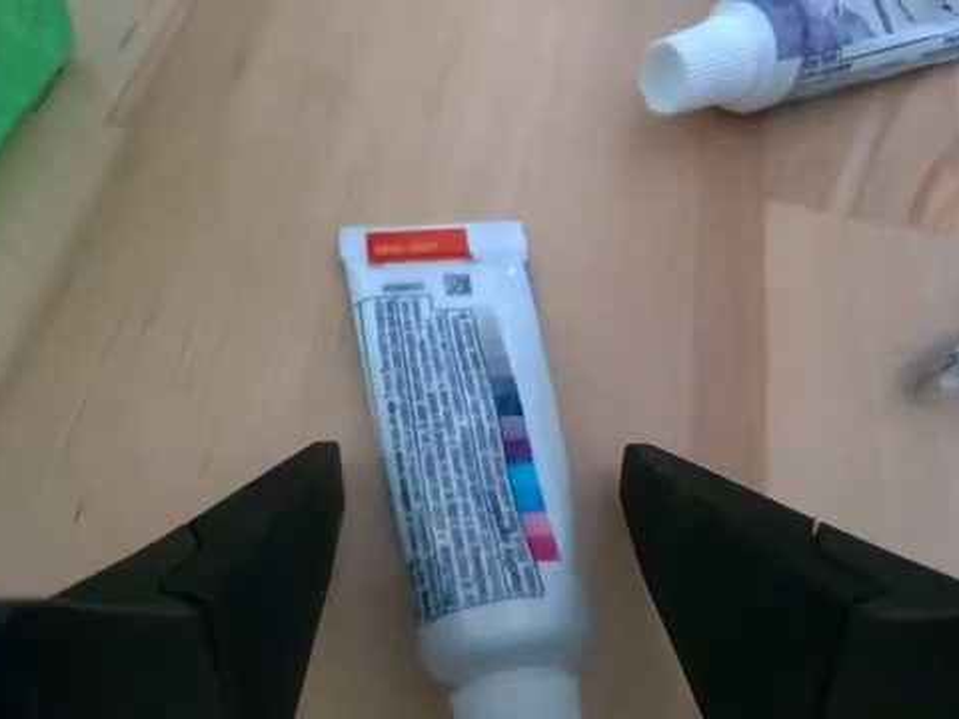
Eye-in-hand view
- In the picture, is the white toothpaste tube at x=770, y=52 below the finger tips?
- no
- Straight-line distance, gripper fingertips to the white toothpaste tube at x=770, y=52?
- 9.9 cm
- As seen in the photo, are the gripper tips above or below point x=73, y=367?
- below
